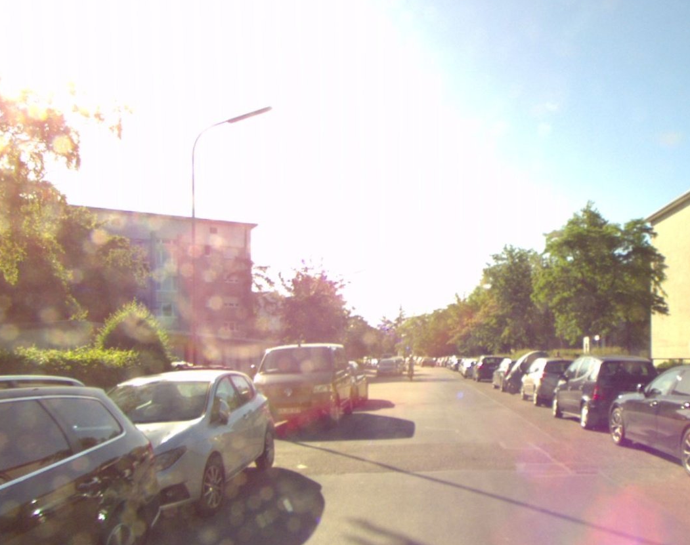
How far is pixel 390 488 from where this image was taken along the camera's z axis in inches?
282

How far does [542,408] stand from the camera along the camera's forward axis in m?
17.2

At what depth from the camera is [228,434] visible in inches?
269

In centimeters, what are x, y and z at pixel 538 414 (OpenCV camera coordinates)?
(538, 392, 1564)

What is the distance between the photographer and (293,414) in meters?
12.6

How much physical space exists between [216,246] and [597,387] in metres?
59.3

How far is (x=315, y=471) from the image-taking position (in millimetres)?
8699

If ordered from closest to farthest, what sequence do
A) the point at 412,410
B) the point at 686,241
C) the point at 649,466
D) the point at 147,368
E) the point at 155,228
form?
the point at 649,466, the point at 147,368, the point at 412,410, the point at 686,241, the point at 155,228

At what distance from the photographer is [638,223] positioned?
3690 centimetres

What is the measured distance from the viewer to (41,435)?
146 inches

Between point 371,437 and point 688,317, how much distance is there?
34701 mm

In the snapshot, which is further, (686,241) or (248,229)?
(248,229)

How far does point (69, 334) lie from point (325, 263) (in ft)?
117

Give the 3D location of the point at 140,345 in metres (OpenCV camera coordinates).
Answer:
(-5.42, 2.10, 17.03)

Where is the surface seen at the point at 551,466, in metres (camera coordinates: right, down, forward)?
(3.10, 2.89, 8.29)

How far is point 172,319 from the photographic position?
6465 cm

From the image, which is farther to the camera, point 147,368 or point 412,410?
point 412,410

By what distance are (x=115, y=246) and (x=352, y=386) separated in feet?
130

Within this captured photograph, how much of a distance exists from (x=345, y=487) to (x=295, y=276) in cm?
5184

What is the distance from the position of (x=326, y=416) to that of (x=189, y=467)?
727cm

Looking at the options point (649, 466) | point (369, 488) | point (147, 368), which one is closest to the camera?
point (369, 488)

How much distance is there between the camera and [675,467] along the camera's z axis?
23.0 ft

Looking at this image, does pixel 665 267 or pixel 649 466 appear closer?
pixel 649 466
